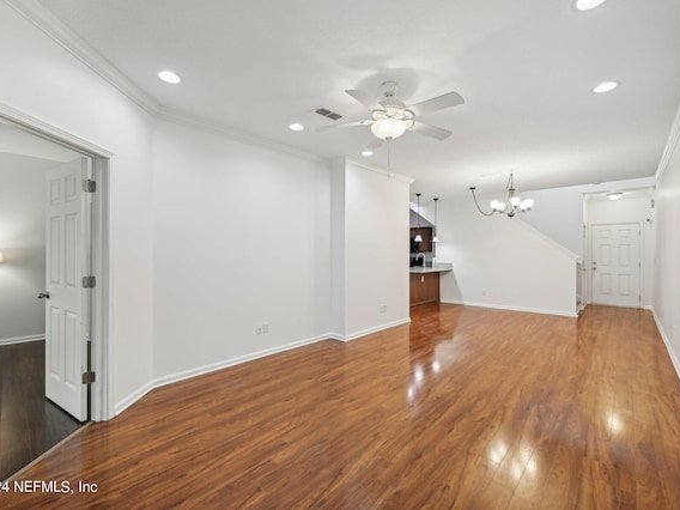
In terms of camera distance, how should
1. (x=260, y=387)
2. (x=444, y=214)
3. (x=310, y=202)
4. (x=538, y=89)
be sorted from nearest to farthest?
(x=538, y=89) → (x=260, y=387) → (x=310, y=202) → (x=444, y=214)

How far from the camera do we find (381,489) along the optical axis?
1822mm

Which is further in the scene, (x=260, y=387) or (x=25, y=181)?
(x=25, y=181)

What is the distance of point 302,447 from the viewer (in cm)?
223

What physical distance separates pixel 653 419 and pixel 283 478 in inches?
115

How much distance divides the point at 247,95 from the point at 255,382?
2.79 metres

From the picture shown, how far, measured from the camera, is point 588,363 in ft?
12.5

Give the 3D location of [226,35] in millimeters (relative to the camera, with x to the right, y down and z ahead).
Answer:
(-739, -1439, 2122)

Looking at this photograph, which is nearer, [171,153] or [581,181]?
[171,153]

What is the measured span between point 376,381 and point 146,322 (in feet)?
7.67

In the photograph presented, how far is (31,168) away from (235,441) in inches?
212

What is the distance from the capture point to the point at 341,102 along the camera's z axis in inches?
119

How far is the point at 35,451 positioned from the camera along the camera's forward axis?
7.26 ft

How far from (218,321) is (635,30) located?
427cm

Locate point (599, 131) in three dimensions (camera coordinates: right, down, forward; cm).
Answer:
(299, -143, 362)

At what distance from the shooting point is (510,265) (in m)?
7.37

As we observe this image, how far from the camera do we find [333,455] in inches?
84.2

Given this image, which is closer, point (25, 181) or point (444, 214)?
point (25, 181)

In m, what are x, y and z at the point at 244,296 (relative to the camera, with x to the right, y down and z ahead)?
(-1.16, 0.50, 3.95)

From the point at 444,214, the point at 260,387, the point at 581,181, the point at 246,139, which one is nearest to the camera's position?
the point at 260,387

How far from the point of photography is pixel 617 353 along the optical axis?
4.18m

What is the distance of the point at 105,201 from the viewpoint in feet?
8.60

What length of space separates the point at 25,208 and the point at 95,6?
14.7ft
